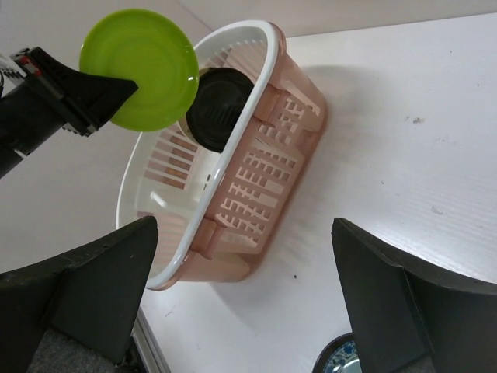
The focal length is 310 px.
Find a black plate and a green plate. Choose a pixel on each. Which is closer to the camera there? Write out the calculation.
Black plate: pixel (217, 108), depth ≈ 54.2 cm
Green plate: pixel (140, 68), depth ≈ 39.8 cm
Compare the depths: 39.8 < 54.2
Closer to the camera: green plate
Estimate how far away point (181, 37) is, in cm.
40.1
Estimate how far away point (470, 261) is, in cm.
29.4
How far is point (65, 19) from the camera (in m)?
0.620
